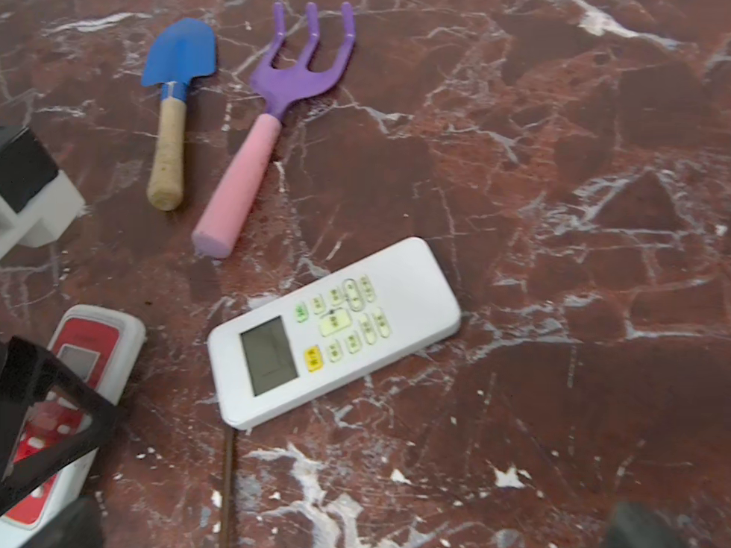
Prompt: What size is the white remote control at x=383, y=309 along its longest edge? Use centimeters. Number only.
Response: 13.0

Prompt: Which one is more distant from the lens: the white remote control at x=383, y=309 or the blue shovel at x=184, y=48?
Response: blue shovel

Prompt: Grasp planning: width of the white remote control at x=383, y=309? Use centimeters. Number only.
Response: 5.5

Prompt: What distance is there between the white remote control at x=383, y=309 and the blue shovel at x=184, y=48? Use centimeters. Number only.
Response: 30.0

